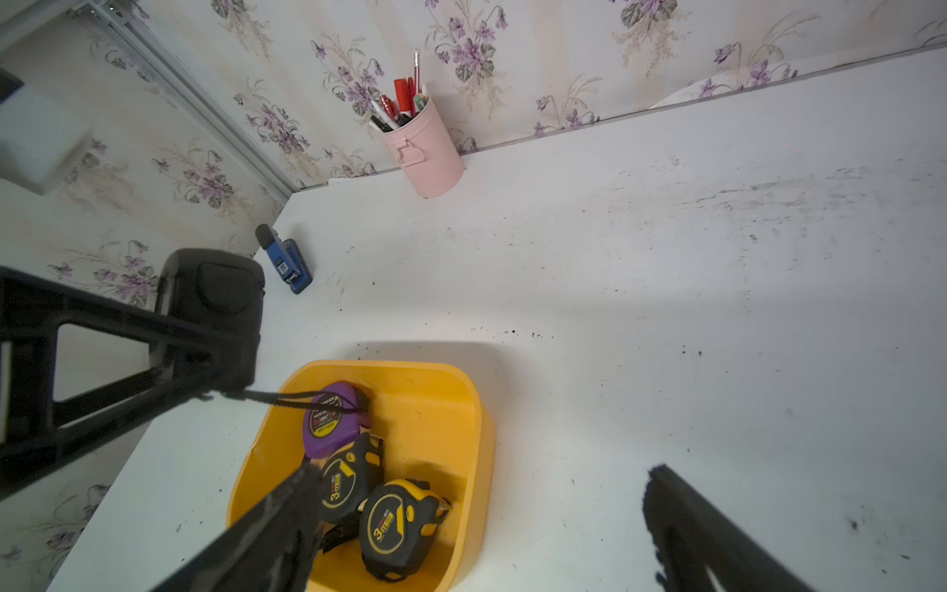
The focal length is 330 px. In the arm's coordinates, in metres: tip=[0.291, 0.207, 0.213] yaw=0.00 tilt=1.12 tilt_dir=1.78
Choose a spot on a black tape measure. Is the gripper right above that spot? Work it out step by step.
Black tape measure: pixel (406, 512)
Spot straight below the gripper: (584, 524)
Gap right in the image: about -0.133 m
Gap up in the image: about 0.006 m
Image right, in the arm's axes = (cos(yaw), sin(yaw)) = (cos(0.00), sin(0.00)) = (1.000, 0.000)
Image up, in the arm's axes = (-sin(yaw), cos(yaw)) = (0.000, 1.000)
Move = gap right * image right + gap up * image up = -0.133 * (1.000, 0.000) + 0.006 * (0.000, 1.000) = (-0.133, 0.006) m
Target = tip + move = (0.291, 0.207) + (-0.133, 0.006) = (0.158, 0.213) m
Distance to move = sqrt((-0.133)^2 + 0.006^2) = 0.133 m
Lined up (within 0.02 m)? 0.133 >= 0.02, so no
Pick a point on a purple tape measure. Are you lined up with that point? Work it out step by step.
Purple tape measure: pixel (330, 428)
Spot straight below the gripper: (584, 524)
Gap right in the image: about -0.237 m
Gap up in the image: about 0.077 m
Image right, in the arm's axes = (cos(yaw), sin(yaw)) = (cos(0.00), sin(0.00)) = (1.000, 0.000)
Image up, in the arm's axes = (-sin(yaw), cos(yaw)) = (0.000, 1.000)
Move = gap right * image right + gap up * image up = -0.237 * (1.000, 0.000) + 0.077 * (0.000, 1.000) = (-0.237, 0.077) m
Target = tip + move = (0.291, 0.207) + (-0.237, 0.077) = (0.054, 0.284) m
Distance to move = sqrt((-0.237)^2 + 0.077^2) = 0.249 m
Lined up (within 0.02 m)? 0.249 >= 0.02, so no
